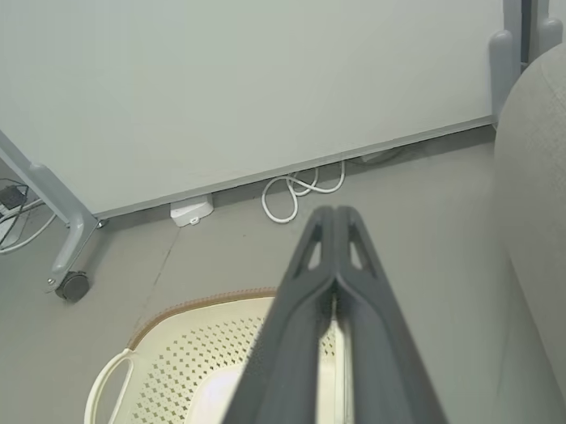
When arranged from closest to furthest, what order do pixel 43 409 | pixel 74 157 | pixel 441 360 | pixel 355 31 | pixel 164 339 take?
pixel 441 360 → pixel 164 339 → pixel 355 31 → pixel 43 409 → pixel 74 157

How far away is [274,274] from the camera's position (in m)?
0.74

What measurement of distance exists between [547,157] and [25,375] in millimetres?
931

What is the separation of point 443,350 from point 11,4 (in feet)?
2.76

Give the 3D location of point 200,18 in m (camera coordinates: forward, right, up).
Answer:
(0.639, -0.131, 0.310)

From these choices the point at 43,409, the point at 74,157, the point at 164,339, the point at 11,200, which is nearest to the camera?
the point at 164,339

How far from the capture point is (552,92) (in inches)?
12.40

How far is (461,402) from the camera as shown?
18.54 inches

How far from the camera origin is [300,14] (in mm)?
616

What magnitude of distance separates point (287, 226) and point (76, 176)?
469mm

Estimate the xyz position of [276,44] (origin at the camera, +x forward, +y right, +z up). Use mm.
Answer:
(654, -11, 278)

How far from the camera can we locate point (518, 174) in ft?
1.17

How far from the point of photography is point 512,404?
446mm

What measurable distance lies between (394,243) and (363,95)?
0.904ft

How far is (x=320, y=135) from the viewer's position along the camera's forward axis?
0.77 metres

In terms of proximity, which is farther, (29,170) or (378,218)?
(29,170)

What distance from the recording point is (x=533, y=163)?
1.055 ft

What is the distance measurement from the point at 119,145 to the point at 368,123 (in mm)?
496

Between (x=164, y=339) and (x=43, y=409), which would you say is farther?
(x=43, y=409)

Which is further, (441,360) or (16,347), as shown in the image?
(16,347)

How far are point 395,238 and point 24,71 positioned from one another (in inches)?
28.18

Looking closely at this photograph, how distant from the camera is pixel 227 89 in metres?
0.72

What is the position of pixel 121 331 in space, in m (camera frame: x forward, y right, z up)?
(0.787, -0.298, -0.222)
